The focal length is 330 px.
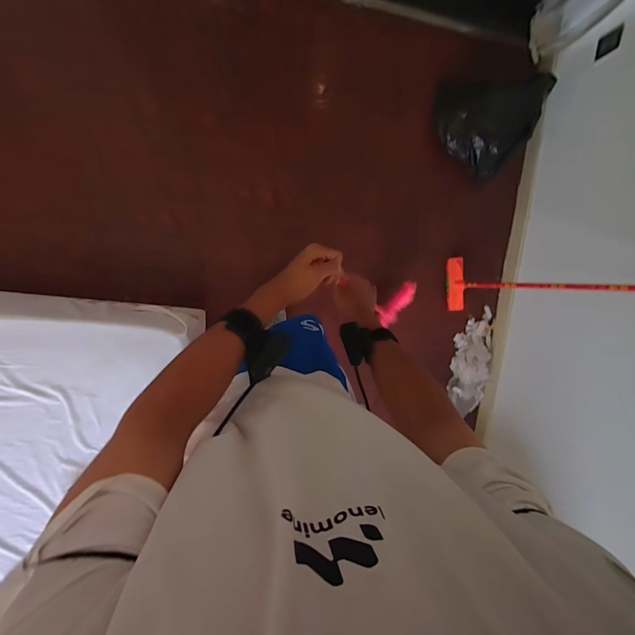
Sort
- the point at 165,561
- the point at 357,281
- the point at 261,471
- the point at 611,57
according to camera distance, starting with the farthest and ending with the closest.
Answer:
the point at 611,57, the point at 357,281, the point at 261,471, the point at 165,561

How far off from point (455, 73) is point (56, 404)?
5.839 feet

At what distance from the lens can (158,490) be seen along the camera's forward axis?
262mm

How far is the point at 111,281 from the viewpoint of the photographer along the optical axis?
4.509 feet

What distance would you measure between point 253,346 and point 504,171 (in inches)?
58.98

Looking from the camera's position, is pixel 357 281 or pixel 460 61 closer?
pixel 357 281

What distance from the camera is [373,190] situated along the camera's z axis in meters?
1.35

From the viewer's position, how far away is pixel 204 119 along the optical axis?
4.544 ft

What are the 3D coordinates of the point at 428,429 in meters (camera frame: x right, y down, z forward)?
(0.149, 0.150, 0.442)

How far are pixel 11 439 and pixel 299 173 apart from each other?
52.39 inches

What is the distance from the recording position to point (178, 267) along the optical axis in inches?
55.91

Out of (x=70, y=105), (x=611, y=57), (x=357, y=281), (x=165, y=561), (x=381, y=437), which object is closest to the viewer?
(x=165, y=561)

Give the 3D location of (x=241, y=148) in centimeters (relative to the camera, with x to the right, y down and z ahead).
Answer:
(-31.7, -71.0, 138.4)

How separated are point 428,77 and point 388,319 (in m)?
0.97

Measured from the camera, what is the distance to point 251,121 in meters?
1.37

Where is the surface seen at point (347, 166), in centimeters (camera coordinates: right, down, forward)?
(12.3, -61.7, 134.9)

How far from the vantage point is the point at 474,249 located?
1568mm

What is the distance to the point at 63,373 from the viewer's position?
93.1cm

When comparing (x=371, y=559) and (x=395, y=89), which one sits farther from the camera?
(x=395, y=89)

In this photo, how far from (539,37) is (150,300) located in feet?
6.68

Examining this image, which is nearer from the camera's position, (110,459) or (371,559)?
(371,559)

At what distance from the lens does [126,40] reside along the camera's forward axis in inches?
51.06

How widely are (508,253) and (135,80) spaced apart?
180.2cm
